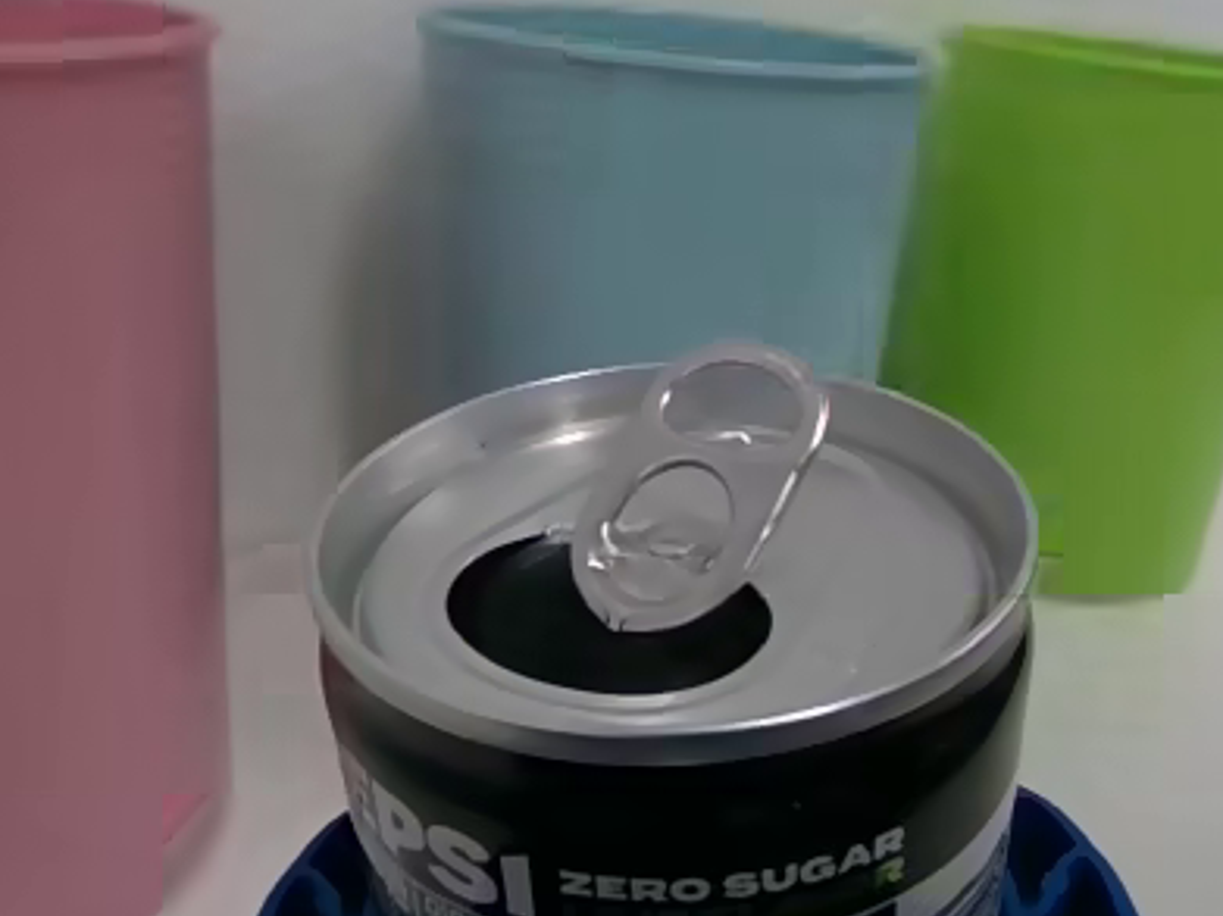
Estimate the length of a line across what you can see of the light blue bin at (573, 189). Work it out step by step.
Physical size ≈ 14.0 cm
Edges: (435, 204), (907, 181)
Size in the image = √((907 − 435)² + (204 − 181)²) = 473 px
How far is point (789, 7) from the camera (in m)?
0.513
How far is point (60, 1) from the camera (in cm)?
33.3
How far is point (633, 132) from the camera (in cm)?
32.0
